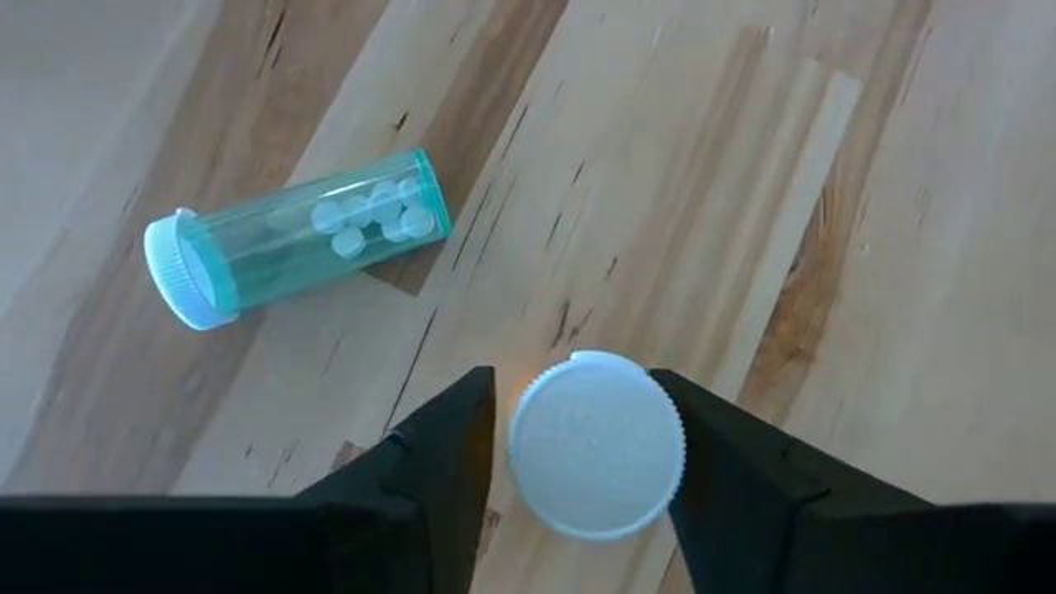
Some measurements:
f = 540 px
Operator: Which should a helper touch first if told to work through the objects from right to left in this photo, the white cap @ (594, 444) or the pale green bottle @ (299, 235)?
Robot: the white cap
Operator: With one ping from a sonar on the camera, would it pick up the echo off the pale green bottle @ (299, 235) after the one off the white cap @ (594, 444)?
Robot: yes
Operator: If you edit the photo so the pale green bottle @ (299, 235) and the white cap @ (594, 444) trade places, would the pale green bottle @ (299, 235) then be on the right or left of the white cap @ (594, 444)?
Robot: right
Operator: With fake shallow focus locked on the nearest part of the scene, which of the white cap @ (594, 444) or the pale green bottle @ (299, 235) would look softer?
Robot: the pale green bottle
